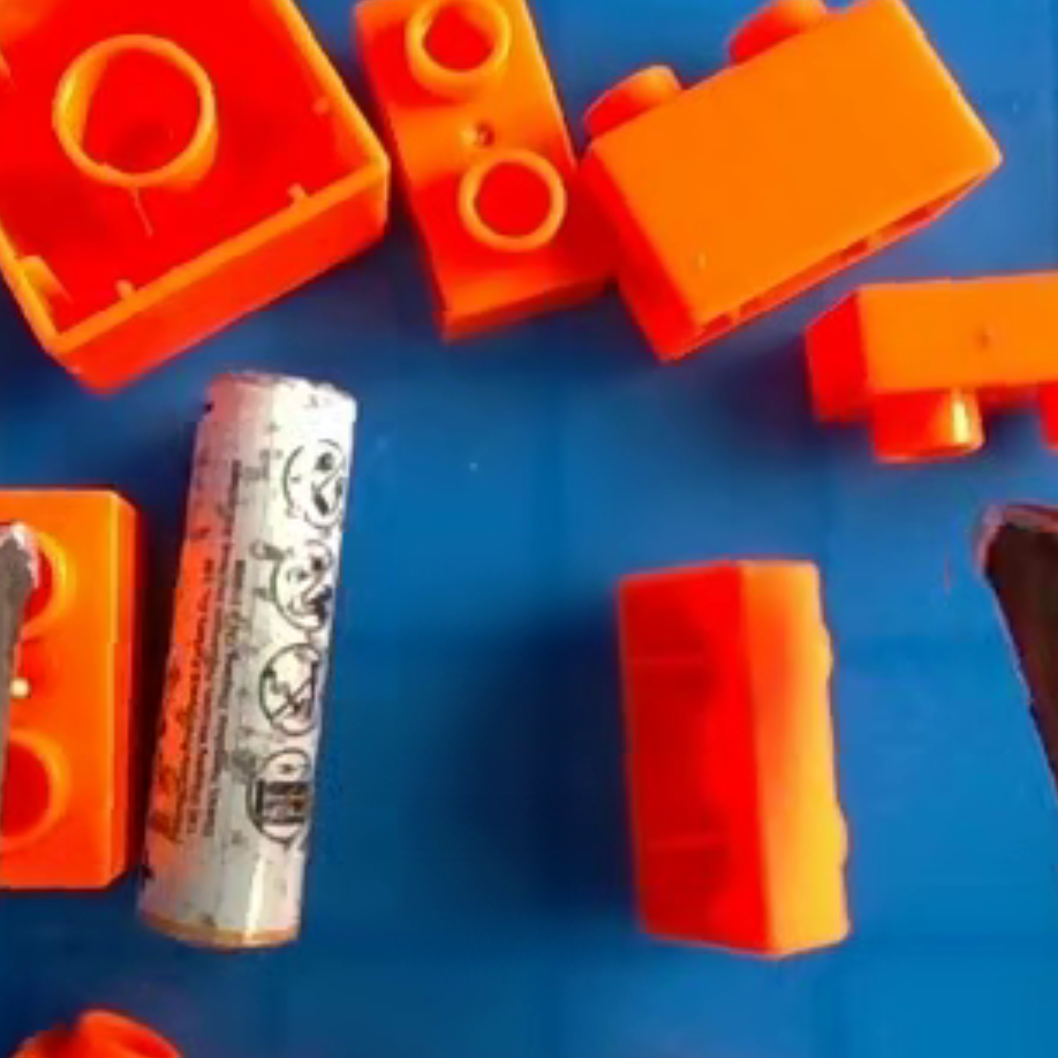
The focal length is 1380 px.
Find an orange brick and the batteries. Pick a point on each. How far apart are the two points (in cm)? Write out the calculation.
Orange brick: at (39, 682), depth ≈ 10.8 cm
Batteries: at (247, 655), depth ≈ 11.3 cm
Gap across the image ≈ 1.6 cm
Depth gap = 11.3 - 10.8 = 0.5 cm
Straight-line distance = √(gap across the image² + depth gap²) = √(1.6² + 0.5²) = 1.7 cm
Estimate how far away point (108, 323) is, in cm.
10.7
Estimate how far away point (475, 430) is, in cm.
12.7
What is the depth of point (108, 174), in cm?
11.0
